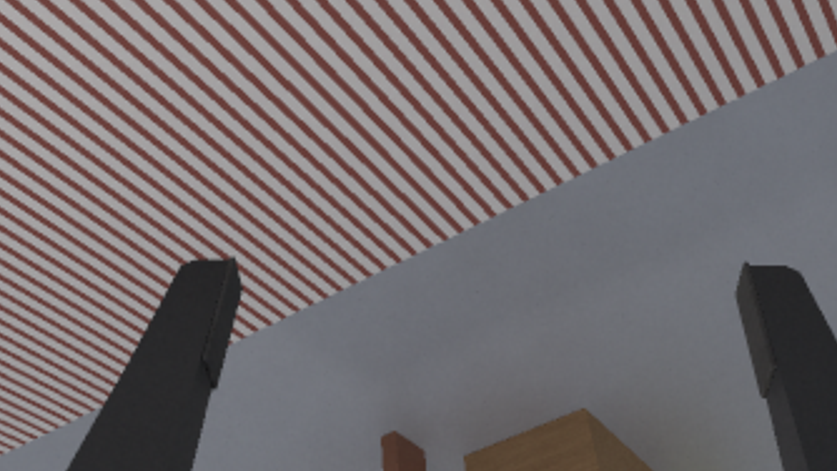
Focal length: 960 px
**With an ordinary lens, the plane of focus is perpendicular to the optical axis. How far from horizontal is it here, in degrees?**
49°

